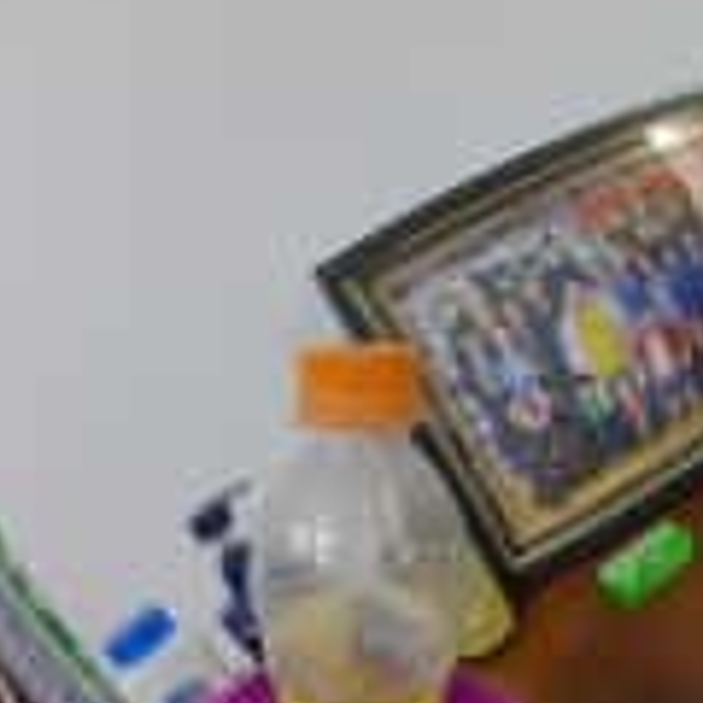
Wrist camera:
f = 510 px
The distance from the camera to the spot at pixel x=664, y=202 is 423 mm.
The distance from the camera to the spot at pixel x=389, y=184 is 509 mm.
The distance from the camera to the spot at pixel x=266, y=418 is 538 mm.
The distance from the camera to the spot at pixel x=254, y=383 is 536 mm.
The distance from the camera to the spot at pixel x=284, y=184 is 520 mm.
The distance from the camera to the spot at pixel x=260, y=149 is 520 mm.
